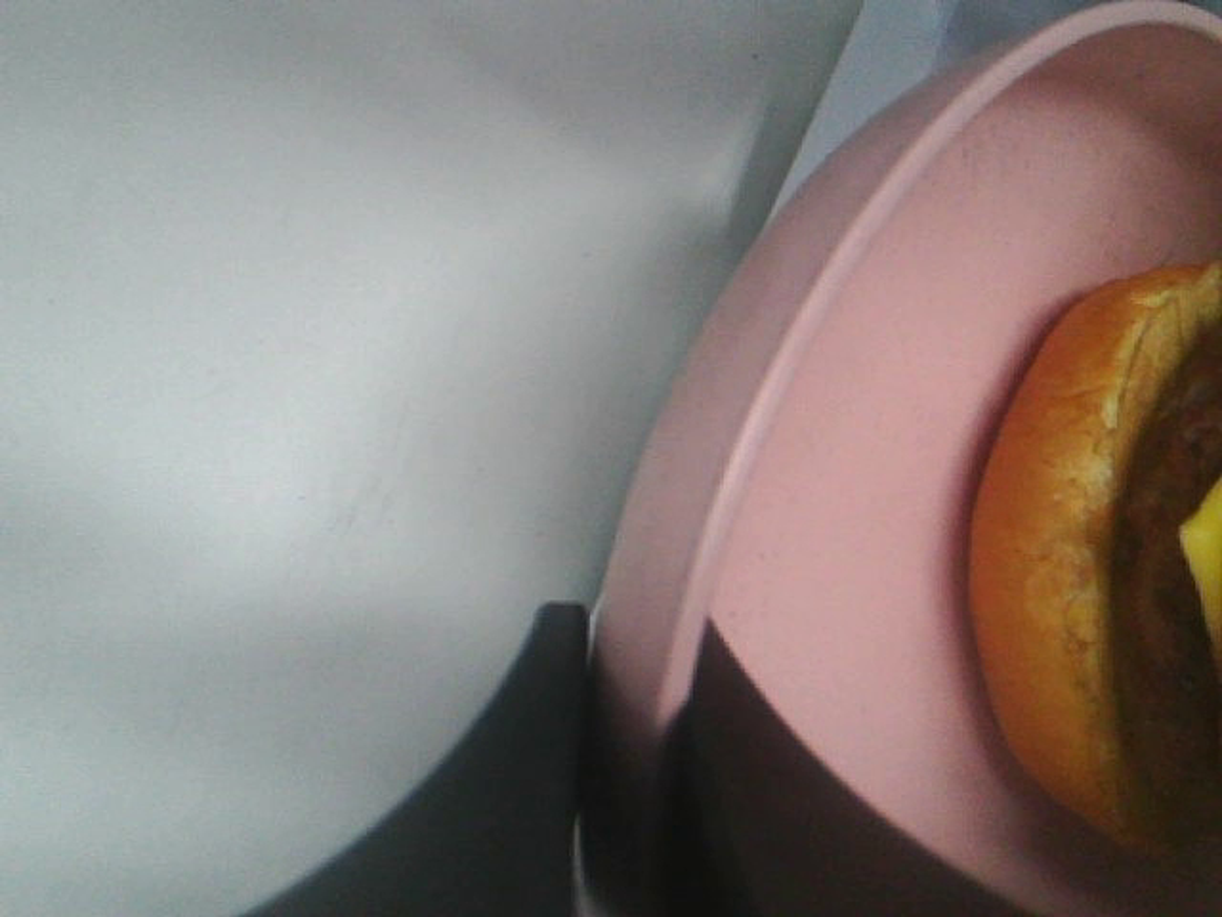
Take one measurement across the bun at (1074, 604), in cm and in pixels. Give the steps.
Real size ~ 8.0 cm
Opposite edges: (1054, 796), (1110, 284)
Size in pixels = sqrt((1110 - 1054)**2 + (796 - 284)**2) = 515 px
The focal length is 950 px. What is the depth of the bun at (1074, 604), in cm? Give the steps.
Distance = focal length * real size / size in pixels = 950 * 8.0 / 515 = 14.8 cm
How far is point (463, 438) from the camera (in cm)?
21.3
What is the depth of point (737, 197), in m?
0.249
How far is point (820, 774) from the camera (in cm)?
8.0
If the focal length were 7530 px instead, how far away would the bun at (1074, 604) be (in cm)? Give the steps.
Distance = focal length * real size / size in pixels = 7530 * 8.0 / 515 = 117.0 cm
